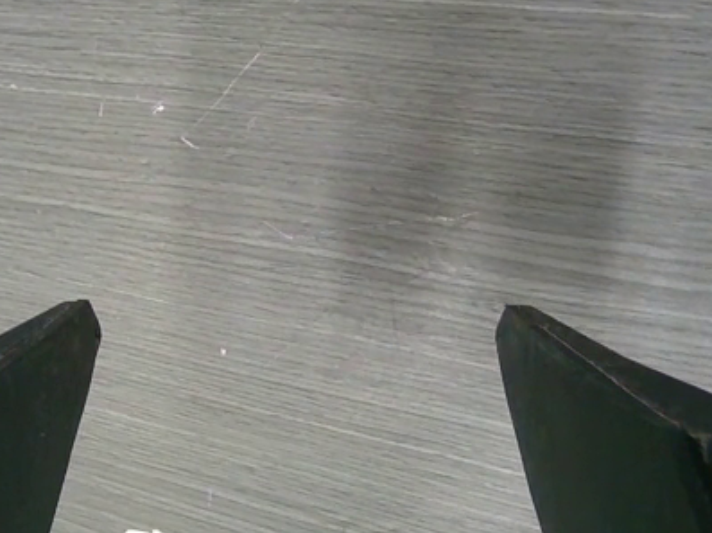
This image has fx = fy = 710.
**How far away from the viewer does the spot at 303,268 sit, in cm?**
25.9

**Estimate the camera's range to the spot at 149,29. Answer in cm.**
25.7

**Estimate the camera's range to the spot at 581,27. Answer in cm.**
22.1

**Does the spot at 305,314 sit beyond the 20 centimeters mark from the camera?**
yes

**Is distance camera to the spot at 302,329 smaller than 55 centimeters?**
yes

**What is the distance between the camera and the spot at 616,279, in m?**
0.232

